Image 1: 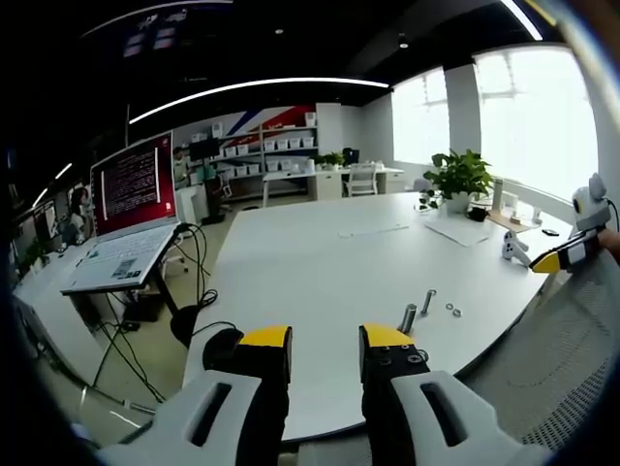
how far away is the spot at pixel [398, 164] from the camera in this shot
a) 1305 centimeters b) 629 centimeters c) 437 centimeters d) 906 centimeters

c

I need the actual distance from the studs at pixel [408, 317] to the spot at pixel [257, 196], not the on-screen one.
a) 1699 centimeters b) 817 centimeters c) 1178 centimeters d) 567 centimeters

d

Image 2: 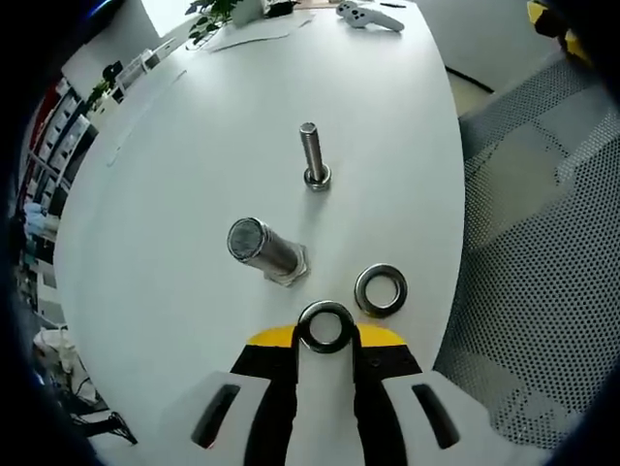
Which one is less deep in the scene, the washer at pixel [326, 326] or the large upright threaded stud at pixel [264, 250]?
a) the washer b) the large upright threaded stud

b

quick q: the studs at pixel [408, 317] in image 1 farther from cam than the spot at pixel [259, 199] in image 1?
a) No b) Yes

a

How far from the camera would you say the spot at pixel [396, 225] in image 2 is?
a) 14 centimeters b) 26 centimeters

a

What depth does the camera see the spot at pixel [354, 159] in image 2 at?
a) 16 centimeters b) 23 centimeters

a

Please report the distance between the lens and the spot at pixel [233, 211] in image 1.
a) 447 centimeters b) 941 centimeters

a

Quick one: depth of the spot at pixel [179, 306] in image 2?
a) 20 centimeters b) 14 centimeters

b

